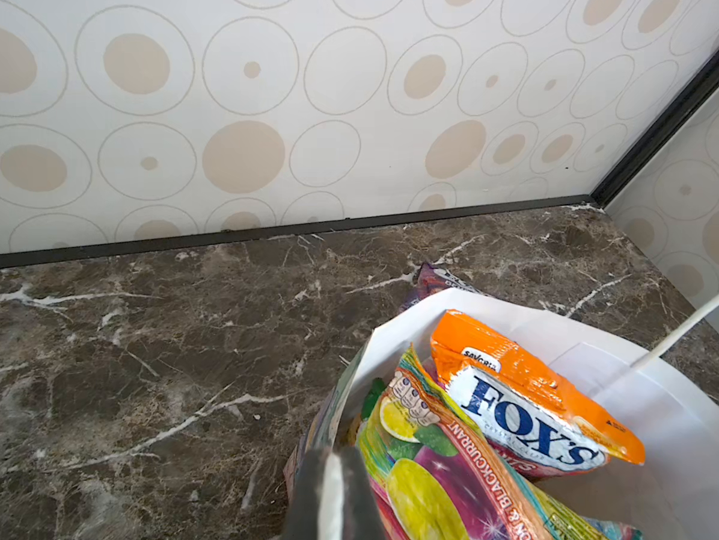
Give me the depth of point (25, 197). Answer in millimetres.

413 mm.

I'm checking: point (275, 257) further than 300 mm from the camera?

Yes.

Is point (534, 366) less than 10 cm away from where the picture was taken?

No.

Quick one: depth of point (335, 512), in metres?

0.077 m.

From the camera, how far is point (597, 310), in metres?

0.657 m.

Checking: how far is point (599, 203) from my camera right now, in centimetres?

89.5 cm.

